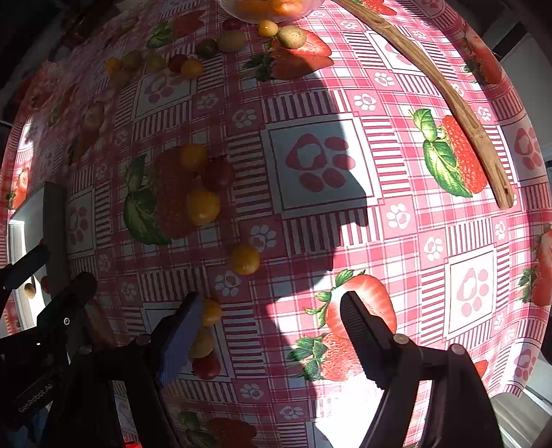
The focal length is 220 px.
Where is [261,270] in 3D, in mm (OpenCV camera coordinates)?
(-10, 31, 145)

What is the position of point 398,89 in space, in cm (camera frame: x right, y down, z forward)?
(10.7, -12.1, 14.6)

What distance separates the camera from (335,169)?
146mm

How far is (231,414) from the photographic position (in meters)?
0.137

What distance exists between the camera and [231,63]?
0.163 meters

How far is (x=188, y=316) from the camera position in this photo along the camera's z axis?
0.283ft

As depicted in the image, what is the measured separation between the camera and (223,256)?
0.149 meters

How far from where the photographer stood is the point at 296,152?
0.150 meters

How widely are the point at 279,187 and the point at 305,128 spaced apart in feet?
0.161

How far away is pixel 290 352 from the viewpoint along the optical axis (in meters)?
0.139

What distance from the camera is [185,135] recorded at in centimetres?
16.0

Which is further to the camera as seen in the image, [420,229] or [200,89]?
[200,89]

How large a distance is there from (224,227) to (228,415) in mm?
169

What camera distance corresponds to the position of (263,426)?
0.133 metres

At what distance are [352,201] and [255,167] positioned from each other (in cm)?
7.1

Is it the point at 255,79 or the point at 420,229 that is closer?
the point at 420,229

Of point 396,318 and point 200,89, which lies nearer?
point 396,318

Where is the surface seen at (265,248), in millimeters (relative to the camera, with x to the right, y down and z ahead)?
(-7, 17, 146)

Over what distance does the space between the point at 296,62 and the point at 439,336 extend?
26.4 cm

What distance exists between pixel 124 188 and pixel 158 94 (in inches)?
3.88

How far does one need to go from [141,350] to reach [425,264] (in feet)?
0.582
